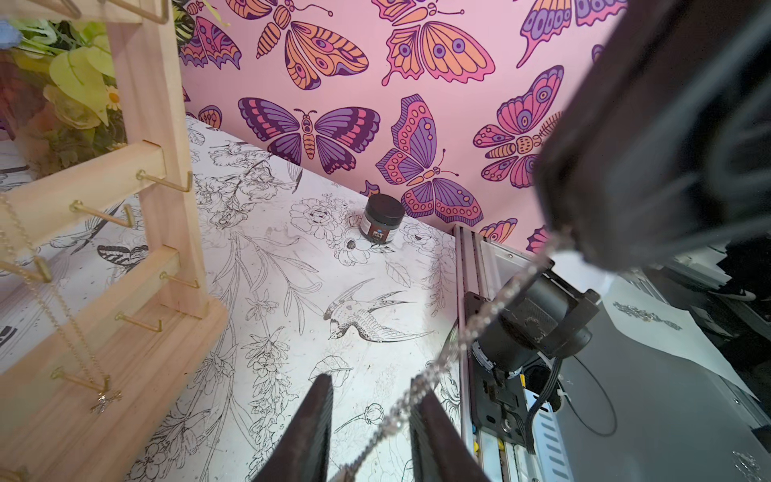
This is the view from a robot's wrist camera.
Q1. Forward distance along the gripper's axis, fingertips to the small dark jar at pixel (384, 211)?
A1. Depth-wise, along the approach, the small dark jar at pixel (384, 211) lies in front of the fingers by 37.2 centimetres.

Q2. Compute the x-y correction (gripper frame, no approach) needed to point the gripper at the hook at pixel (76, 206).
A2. To line the gripper up with the hook at pixel (76, 206) in its own frame, it should move 15.4 centimetres left and 3.8 centimetres up.

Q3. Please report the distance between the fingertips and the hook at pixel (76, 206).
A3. Measured from the fingertips, the hook at pixel (76, 206) is 17.3 centimetres away.

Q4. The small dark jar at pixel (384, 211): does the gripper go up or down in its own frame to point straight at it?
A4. In the tool frame, the vertical direction toward the small dark jar at pixel (384, 211) is down.

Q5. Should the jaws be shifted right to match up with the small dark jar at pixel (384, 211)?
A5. Yep

